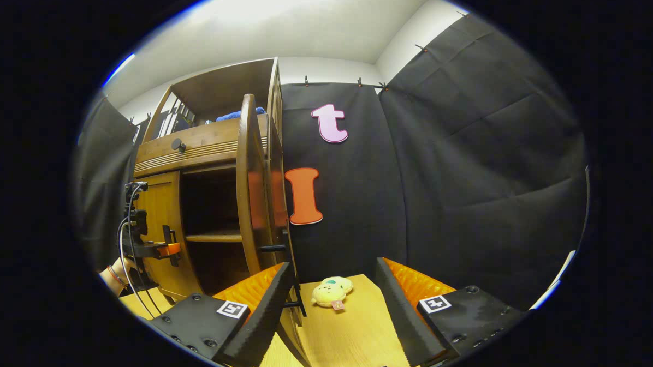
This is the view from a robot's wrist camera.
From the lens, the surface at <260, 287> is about 8 cm away.
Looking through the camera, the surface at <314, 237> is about 76 cm away.
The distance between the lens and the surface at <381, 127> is 85 cm.
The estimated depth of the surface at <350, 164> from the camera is 81 cm.
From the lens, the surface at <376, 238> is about 78 cm away.
